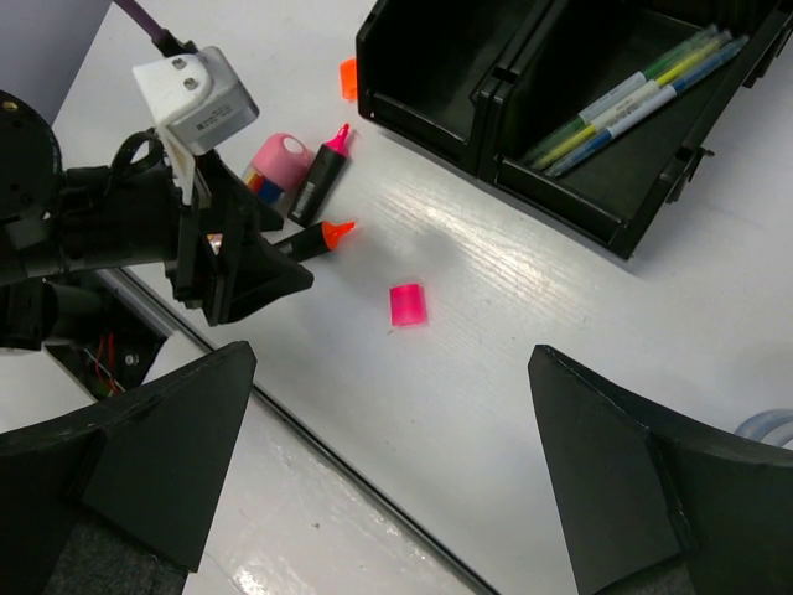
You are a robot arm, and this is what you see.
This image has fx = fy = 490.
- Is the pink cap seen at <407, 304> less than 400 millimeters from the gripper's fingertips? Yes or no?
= Yes
